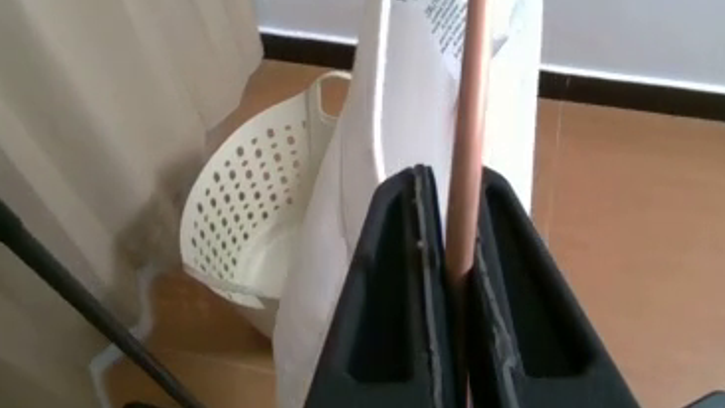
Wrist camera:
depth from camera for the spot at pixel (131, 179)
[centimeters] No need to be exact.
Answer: 126
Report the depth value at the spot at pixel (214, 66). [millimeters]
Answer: 1524
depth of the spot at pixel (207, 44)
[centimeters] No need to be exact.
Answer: 147
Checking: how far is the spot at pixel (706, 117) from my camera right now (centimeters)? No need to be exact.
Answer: 153
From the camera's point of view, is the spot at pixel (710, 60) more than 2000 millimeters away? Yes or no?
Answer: no
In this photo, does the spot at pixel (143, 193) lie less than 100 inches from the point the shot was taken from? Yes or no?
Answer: yes
